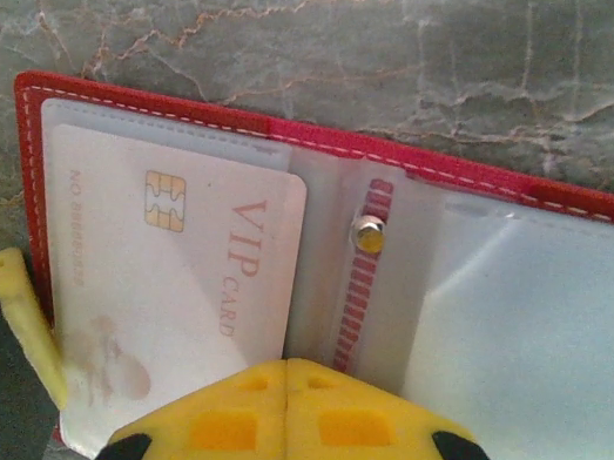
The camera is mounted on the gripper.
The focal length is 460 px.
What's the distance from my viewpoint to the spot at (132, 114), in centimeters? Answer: 8.7 cm
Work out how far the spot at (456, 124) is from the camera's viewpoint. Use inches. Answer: 2.9 in
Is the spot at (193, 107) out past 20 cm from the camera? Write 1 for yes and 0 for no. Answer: 0
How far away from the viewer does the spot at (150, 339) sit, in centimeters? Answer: 10.2 cm
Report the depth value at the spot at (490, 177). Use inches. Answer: 2.8 in
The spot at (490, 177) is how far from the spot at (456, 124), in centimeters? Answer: 1.0 cm
